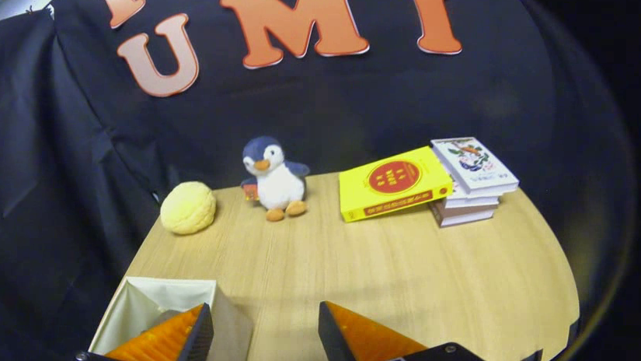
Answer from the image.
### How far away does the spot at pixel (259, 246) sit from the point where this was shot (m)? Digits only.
0.557

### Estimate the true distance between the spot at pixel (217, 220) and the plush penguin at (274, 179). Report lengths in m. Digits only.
0.218

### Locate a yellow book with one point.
(395, 183)

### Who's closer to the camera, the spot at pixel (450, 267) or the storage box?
storage box

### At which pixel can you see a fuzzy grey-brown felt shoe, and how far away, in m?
can't see any fuzzy grey-brown felt shoe

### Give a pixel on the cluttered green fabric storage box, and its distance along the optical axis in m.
cluttered green fabric storage box not visible

